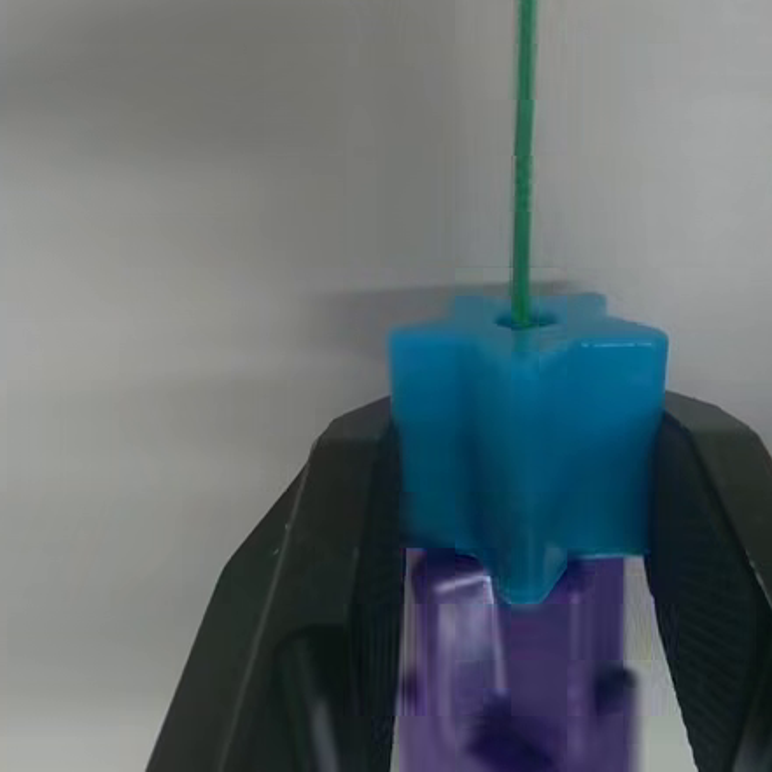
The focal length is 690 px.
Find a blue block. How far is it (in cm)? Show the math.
Pixel: (527, 426)
Edge pixels: (528, 329), (536, 600)
Apparent span = √((536 − 528)² + (600 − 329)²) = 271 px
Physical span ≈ 3.3 cm
Depth = focal length × physical span / apparent span = 690 × 3.3 / 271 = 8.4 cm
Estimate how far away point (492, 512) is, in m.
0.083
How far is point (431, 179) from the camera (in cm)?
9.3
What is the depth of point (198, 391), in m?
0.104
